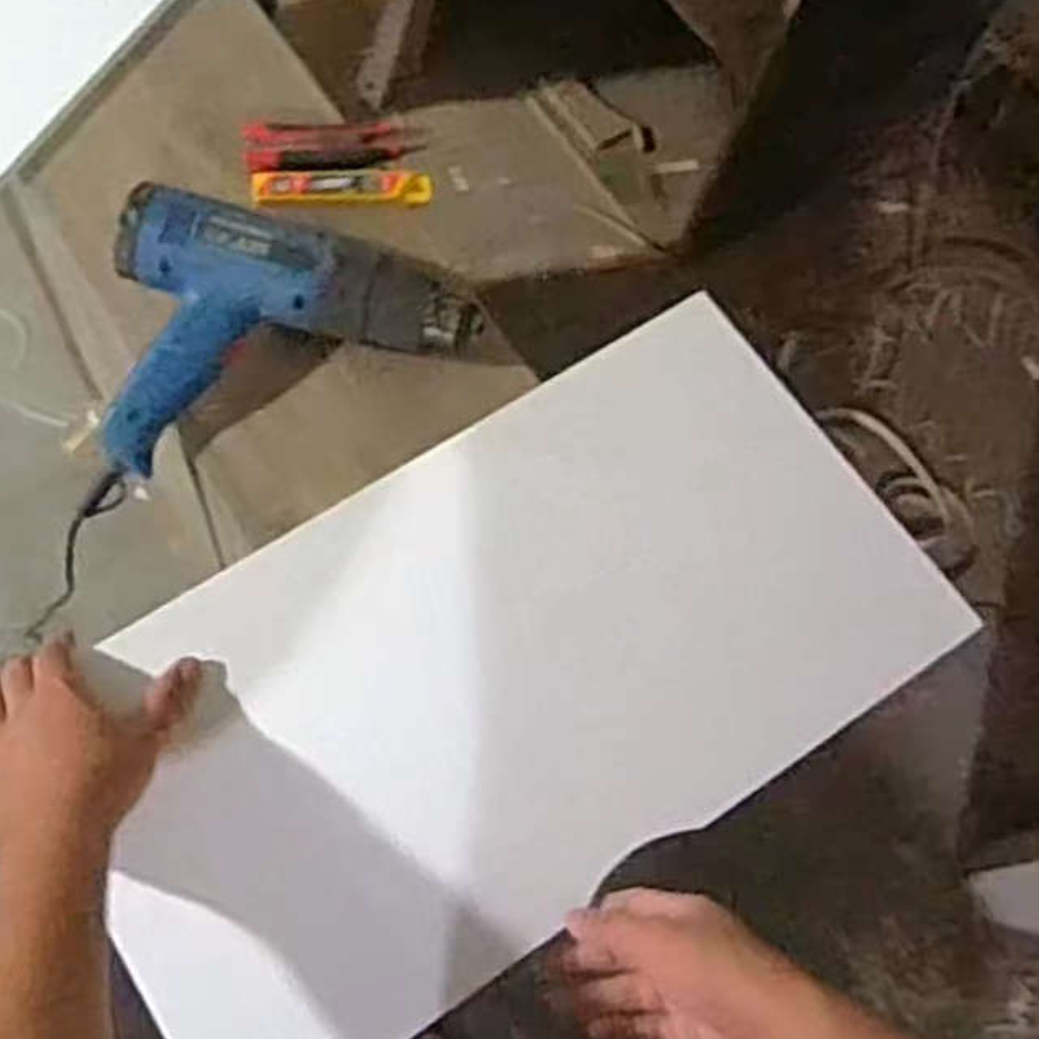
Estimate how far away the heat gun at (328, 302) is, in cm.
79.3
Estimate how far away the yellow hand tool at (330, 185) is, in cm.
87.9
